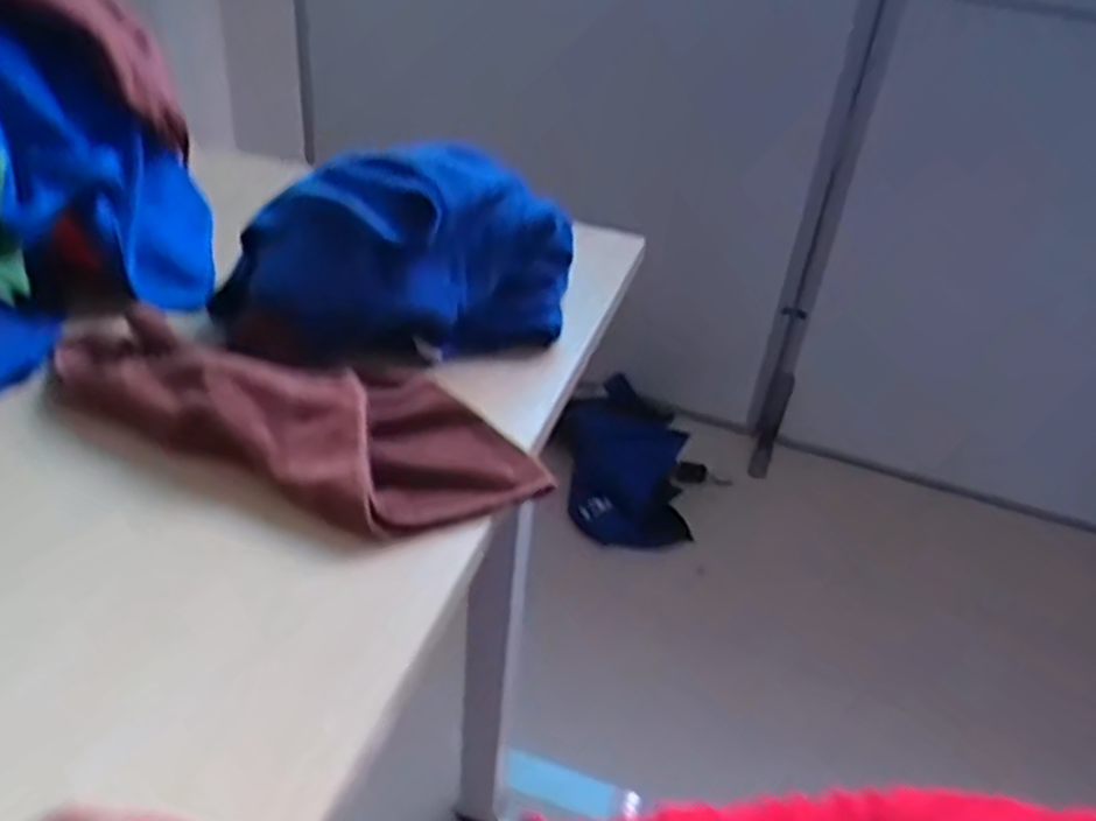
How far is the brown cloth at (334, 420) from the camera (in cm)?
66.5
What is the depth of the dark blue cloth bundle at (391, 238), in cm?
75.7
